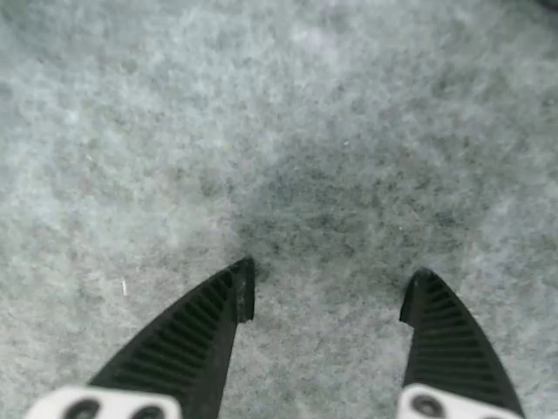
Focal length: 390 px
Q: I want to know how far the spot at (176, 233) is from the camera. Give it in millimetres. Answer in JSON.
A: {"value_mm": 115}
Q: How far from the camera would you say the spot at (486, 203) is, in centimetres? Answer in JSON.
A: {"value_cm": 11.3}
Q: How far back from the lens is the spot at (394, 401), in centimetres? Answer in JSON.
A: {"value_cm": 14.0}
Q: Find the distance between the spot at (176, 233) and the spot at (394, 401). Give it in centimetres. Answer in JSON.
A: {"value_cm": 9.6}
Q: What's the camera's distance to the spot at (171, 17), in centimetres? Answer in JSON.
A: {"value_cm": 9.4}
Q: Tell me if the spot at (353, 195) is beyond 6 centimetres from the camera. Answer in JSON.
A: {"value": true}
